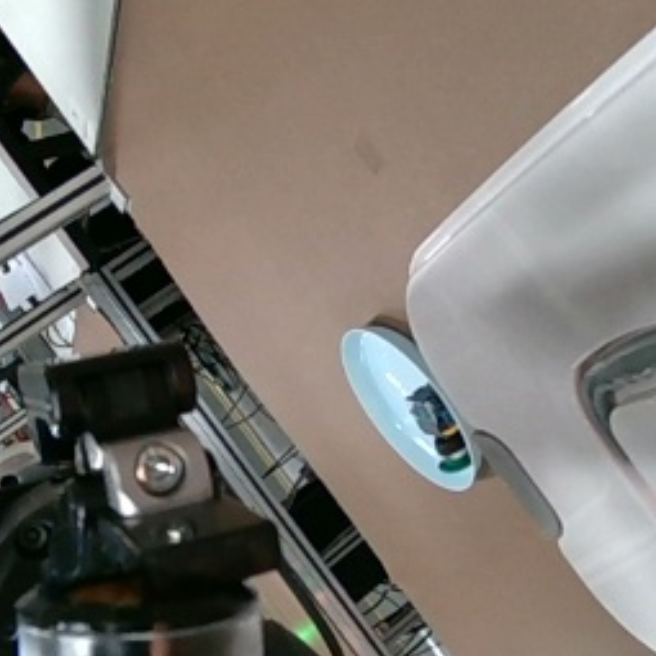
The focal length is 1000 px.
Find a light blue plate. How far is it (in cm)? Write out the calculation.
Location: (384, 366)
Opposite edges: (360, 330), (458, 490)
Span in the image = sqrt((458 - 360)^2 + (490 - 330)^2) = 188 px
Physical span ≈ 17.4 cm
Depth = focal length * physical span / span in the image = 1000 * 17.4 / 188 = 92.6 cm
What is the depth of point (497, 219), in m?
0.355
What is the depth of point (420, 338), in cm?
46.3
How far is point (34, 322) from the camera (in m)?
2.009
